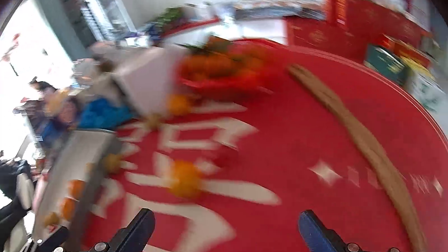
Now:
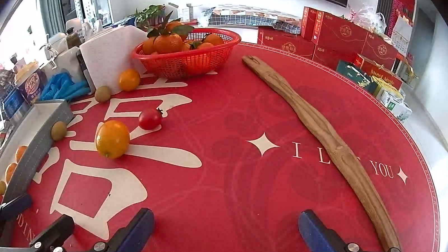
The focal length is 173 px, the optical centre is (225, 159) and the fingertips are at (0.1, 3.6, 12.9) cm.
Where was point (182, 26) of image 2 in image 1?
[220, 41]
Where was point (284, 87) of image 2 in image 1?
[334, 103]
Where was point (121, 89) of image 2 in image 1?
[172, 115]
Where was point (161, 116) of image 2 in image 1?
[225, 147]
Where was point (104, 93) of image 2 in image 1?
[155, 121]
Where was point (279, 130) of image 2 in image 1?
[337, 155]
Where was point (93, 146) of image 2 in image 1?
[159, 181]
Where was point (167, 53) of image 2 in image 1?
[218, 78]
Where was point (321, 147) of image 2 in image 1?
[372, 170]
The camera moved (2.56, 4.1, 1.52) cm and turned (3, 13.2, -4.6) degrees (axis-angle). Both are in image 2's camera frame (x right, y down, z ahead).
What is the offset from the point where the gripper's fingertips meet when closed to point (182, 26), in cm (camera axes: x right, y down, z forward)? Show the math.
Same point in image 1: (220, 41)
Lens distortion: too large to triangulate
Estimated depth ≈ 19.6 cm
Right of the camera ≈ -6.4 cm
Down from the camera ≈ -19.9 cm
Offset = (right, down, depth) - fingertips = (-6.4, -19.9, 19.6) - (0.1, 3.6, 12.9) = (-6.5, -23.5, 6.7) cm
Between the fingers? no
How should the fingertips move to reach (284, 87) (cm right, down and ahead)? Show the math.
Same point in image 1: (334, 103)
Lens distortion: large, but it mostly cancels out here
Without the rotation = (334, 103) rotated by (-3, -13.2, 4.6) degrees = (287, 125)
Parallax in y = 125 - 87 = 38 px
Pixels from centre = 125 - 159 = -34 px
Depth = (focal length · move down - pixels from centre · move ahead) / parallax = (173 · 4.1 - (-34) · 1.52) / 38 = (709.3 - (-51.68)) / 38 = 760.98 / 38 = 20.0 cm
Right of the camera ≈ 7.7 cm
Down from the camera ≈ -9.4 cm
Offset = (right, down, depth) - fingertips = (7.7, -9.4, 20.0) - (0.1, 3.6, 12.9) = (7.6, -13.0, 7.1) cm
Between the fingers? no
